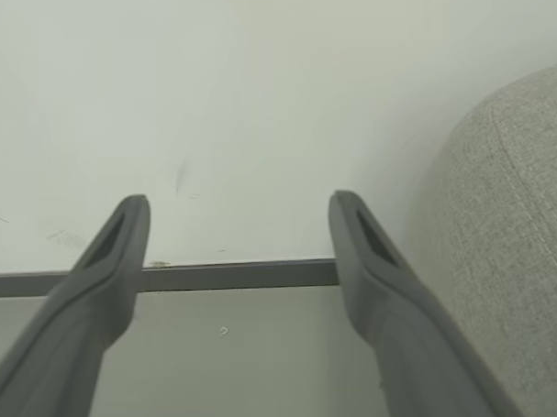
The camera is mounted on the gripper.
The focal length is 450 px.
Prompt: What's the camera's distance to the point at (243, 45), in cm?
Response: 35.4 cm.

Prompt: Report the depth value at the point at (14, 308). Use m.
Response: 0.587 m.

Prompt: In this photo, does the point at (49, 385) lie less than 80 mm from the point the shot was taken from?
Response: Yep.

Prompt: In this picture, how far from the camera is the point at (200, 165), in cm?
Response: 44.2 cm.

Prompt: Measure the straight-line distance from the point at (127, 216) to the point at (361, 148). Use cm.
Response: 35.1 cm.

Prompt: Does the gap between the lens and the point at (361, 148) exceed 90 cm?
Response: Nope.

